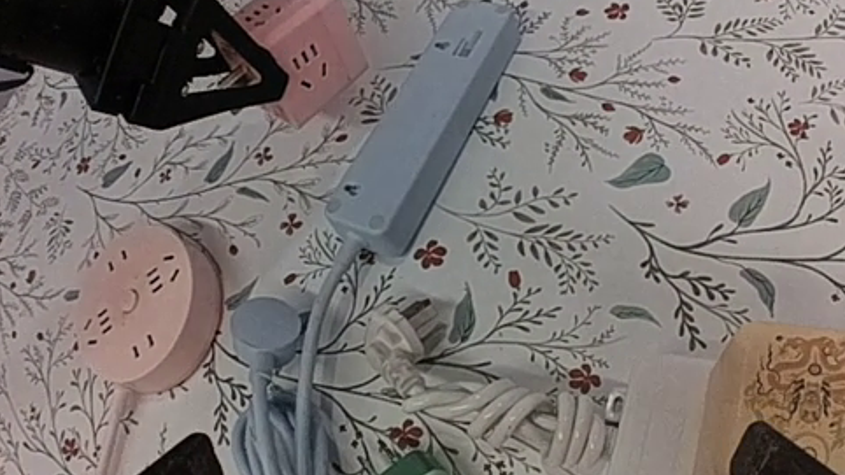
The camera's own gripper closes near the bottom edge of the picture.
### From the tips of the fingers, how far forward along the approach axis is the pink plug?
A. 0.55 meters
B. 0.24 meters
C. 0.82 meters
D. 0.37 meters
B.

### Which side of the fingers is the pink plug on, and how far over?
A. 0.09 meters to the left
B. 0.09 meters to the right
A.

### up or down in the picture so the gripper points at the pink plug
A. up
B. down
A.

